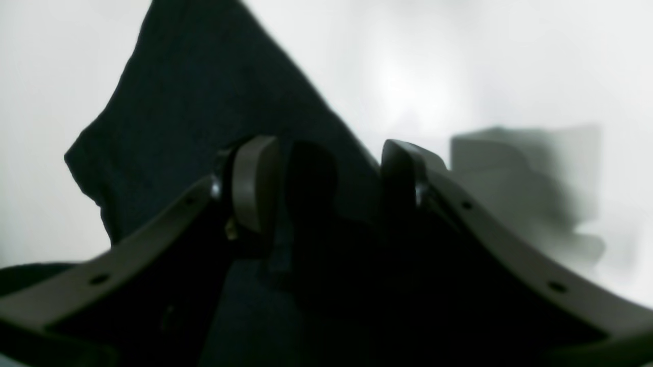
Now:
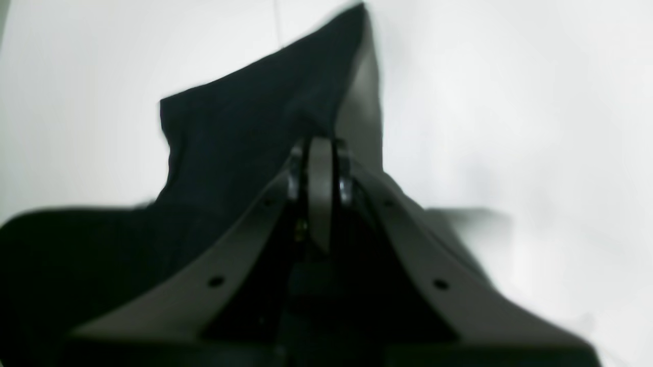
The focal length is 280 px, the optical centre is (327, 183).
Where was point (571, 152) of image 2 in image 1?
[596, 148]
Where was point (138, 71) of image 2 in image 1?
[48, 111]
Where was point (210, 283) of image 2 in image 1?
on the gripper
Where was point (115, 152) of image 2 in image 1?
[54, 206]
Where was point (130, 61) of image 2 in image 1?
[39, 102]
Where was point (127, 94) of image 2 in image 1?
[47, 140]
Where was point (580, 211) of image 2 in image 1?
[617, 239]
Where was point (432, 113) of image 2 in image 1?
[376, 115]
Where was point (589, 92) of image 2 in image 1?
[620, 42]
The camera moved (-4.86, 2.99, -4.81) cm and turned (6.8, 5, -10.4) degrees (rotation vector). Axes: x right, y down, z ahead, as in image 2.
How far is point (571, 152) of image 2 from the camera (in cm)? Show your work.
Match in image 1: (596, 148)
Lens distortion: small
With the camera's turn undone = (596, 148) rotated by (-6.8, -5, 10.4) degrees = (552, 226)
Disparity in y = 226 − 152 = 74 px
Pixels from centre = 226 − 183 = 43 px
Depth = (focal length × move down − pixels from centre × move ahead) / disparity = (280 × 2.99 − 43 × (-4.81)) / 74 = (837.2 − (-206.83)) / 74 = 1044.03 / 74 = 14.1 cm
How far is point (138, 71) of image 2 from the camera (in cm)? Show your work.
Match in image 1: (48, 111)
Lens distortion: small
With the camera's turn undone = (48, 111) rotated by (-6.8, -5, 10.4) degrees = (23, 87)
Disparity in x = 23 − 138 = -115 px
Pixels from centre = 23 − 327 = -304 px
Depth = (focal length × move right − pixels from centre × move ahead) / disparity = (280 × (-4.86) − (-304) × (-4.81)) / (-115) = (-1360.8 − 1462.24) / (-115) = -2823.04 / (-115) = 24.5 cm
